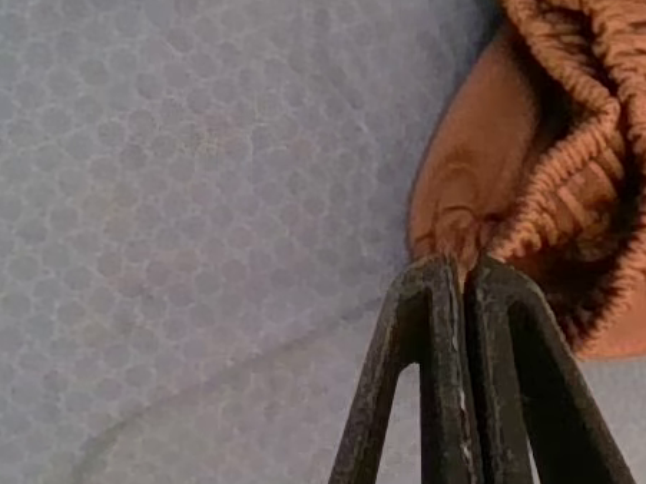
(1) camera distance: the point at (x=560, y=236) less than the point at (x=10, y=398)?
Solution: yep
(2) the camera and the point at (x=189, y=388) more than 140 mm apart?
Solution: yep
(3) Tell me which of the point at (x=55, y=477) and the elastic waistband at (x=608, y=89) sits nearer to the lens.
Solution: elastic waistband at (x=608, y=89)
